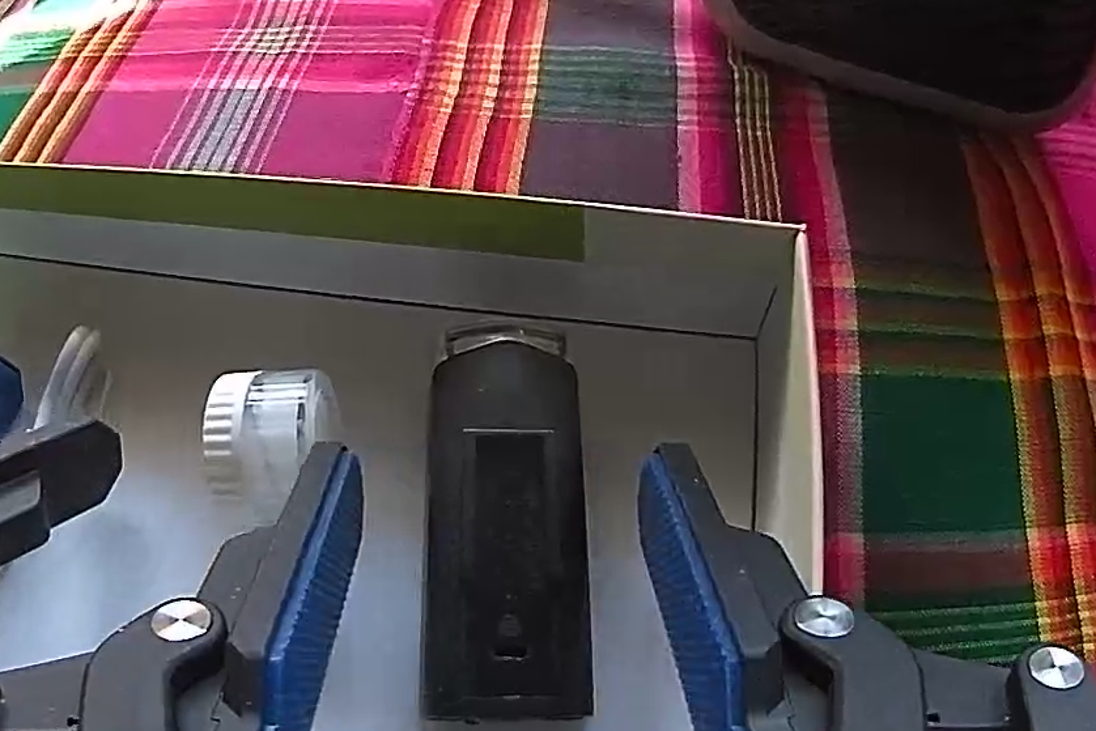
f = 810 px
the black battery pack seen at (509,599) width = 2.4 centimetres
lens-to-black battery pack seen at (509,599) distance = 11.0 centimetres
